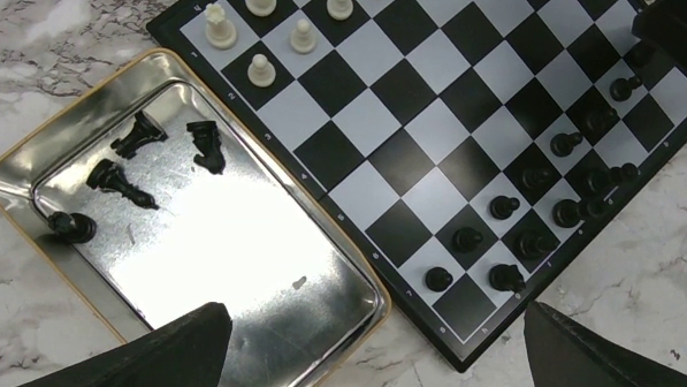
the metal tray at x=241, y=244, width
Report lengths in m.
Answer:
0.129 metres
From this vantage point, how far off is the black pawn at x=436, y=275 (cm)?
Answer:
31.2 centimetres
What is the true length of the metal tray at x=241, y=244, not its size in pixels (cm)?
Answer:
20.3 centimetres
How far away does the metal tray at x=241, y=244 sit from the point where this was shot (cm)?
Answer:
30.6 centimetres
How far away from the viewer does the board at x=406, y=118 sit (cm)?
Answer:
31.6 centimetres
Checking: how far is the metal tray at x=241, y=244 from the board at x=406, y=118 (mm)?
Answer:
130 millimetres
